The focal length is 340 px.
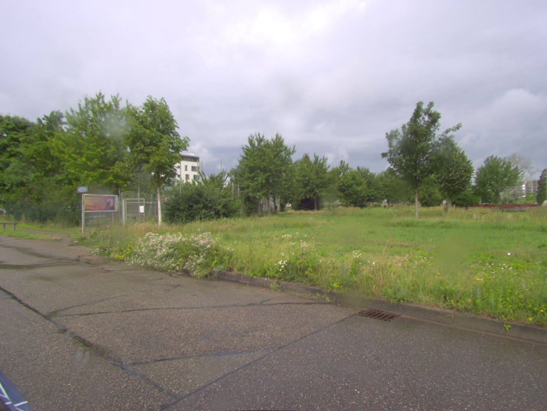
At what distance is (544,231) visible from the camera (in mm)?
15059

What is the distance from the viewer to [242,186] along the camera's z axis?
36.8 meters

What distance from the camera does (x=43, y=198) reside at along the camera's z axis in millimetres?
29166

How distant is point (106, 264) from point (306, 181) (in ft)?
142

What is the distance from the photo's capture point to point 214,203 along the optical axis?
65.6ft

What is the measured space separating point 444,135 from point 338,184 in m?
27.2

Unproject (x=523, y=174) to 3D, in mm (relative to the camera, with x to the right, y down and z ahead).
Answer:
(32685, -3982, 45553)

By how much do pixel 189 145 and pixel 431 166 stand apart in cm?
1926

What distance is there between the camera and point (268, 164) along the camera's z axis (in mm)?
35371

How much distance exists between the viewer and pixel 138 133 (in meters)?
16.2

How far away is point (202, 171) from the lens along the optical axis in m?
36.4

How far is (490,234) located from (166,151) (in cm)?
1486

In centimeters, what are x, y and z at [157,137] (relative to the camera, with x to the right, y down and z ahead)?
(-587, -332, 1700)

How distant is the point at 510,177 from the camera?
45.0 metres

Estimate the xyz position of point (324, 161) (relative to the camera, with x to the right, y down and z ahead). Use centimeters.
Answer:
(794, -661, 5319)

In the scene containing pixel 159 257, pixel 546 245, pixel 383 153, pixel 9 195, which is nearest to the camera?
pixel 159 257

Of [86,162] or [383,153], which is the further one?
[383,153]

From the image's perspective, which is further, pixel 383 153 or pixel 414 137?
pixel 383 153

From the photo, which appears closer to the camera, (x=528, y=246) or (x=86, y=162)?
(x=528, y=246)

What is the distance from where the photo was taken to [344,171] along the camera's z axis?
69.6 meters

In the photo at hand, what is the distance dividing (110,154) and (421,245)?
19779 millimetres

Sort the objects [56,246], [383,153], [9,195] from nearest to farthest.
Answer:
[56,246] < [383,153] < [9,195]

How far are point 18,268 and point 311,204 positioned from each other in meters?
52.3
